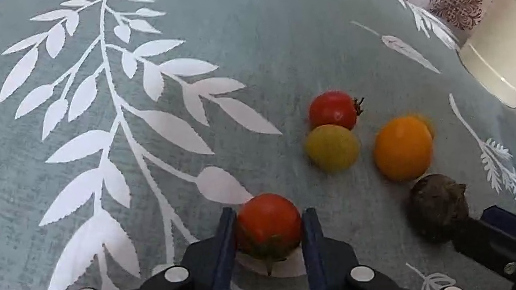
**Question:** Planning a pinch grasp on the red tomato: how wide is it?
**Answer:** Approx. 2.8 cm.

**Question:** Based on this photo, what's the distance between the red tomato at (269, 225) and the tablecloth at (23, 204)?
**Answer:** Approx. 11.2 cm.

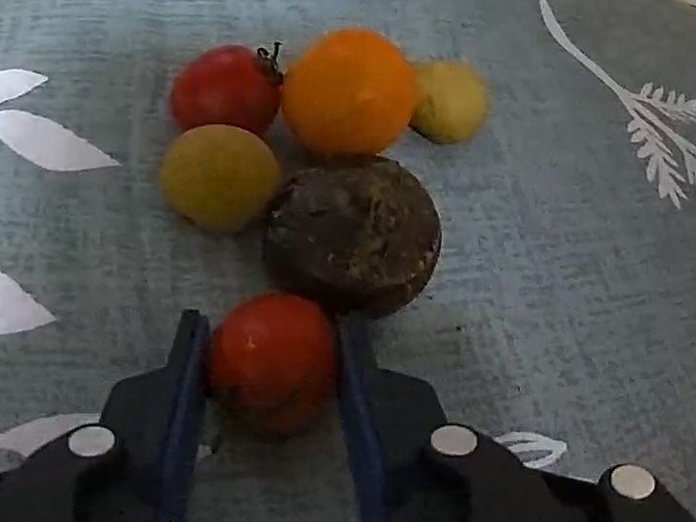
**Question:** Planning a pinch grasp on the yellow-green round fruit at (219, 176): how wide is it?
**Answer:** Approx. 2.7 cm.

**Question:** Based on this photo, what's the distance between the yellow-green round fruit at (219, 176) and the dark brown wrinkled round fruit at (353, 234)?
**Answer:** Approx. 3.4 cm.

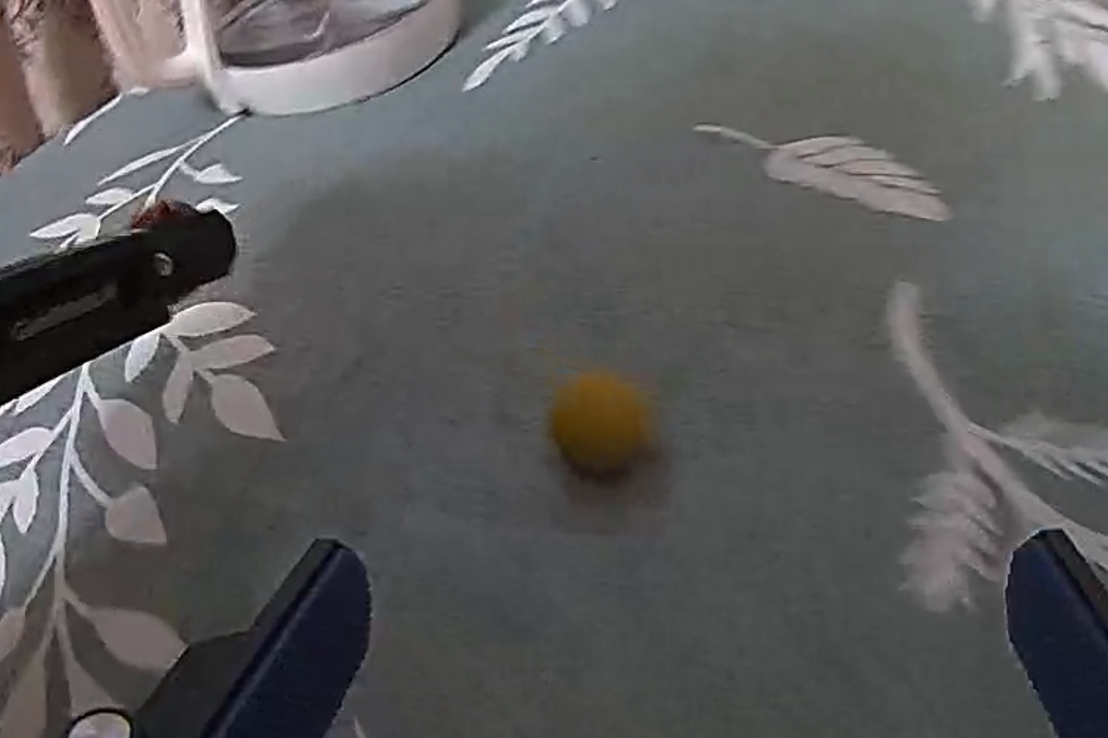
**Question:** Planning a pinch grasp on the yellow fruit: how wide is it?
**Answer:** Approx. 2.7 cm.

